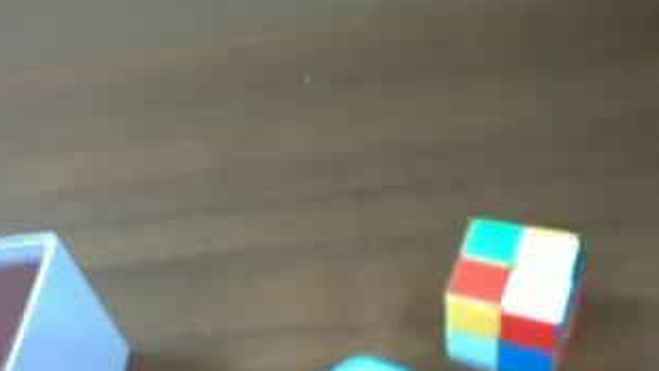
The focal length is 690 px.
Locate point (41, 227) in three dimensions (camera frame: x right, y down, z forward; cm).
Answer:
(-19.4, 2.8, 46.4)

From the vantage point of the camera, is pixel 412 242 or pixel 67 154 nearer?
pixel 412 242

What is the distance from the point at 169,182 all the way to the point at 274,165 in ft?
0.241

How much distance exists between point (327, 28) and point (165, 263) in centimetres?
27.1

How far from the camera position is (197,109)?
537 mm

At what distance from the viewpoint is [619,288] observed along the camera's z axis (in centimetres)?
34.7

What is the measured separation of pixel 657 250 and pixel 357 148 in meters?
0.197

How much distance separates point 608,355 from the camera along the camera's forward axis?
0.319 m

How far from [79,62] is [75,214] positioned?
0.211 m

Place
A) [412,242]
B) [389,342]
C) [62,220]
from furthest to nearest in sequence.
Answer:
[62,220], [412,242], [389,342]

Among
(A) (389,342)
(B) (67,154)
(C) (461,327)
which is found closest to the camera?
(C) (461,327)

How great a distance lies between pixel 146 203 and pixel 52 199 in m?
0.076

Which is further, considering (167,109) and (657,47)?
(167,109)

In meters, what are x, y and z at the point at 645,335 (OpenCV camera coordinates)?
(0.150, 0.072, 0.324)

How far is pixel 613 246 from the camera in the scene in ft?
1.208

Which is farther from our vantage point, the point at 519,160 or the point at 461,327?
the point at 519,160

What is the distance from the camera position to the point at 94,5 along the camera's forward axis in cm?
60.5

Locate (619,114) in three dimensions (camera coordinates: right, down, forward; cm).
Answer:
(18.6, -4.5, 45.0)

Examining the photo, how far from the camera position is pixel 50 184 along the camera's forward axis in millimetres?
498

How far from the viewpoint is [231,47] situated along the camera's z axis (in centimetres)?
59.9

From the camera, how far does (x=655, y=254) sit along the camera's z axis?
0.360 m

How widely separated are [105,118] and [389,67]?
0.742 ft

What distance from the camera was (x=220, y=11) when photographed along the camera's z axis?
61.1 centimetres
